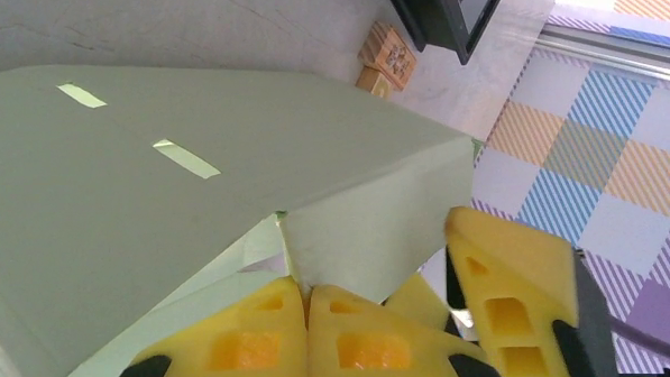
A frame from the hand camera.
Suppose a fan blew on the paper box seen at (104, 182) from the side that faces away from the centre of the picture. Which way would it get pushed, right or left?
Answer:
right
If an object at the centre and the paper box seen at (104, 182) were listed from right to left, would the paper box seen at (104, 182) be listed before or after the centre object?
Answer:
after
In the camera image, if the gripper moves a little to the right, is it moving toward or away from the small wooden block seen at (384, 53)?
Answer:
toward
